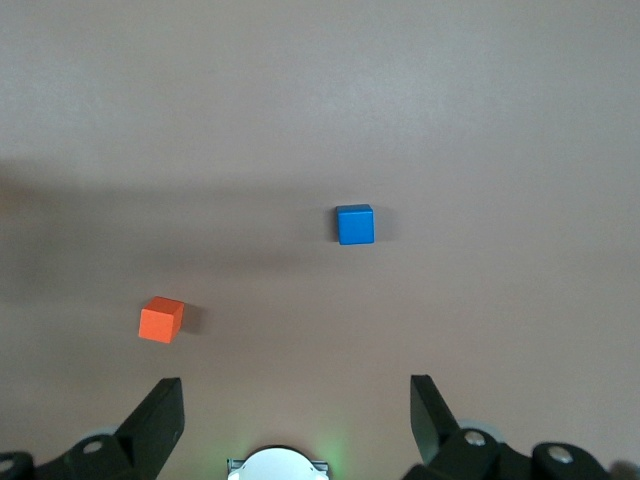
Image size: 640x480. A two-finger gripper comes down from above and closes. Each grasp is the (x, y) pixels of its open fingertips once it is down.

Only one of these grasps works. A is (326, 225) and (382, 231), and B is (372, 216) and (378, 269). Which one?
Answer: A

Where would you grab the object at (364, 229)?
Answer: [[330, 225], [378, 221]]

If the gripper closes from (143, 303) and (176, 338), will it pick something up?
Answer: Yes

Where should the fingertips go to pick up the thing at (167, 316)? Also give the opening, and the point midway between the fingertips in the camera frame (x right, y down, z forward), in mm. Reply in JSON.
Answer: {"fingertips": [[137, 312], [190, 327]], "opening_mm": 87, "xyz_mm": [-254, 126, 620]}

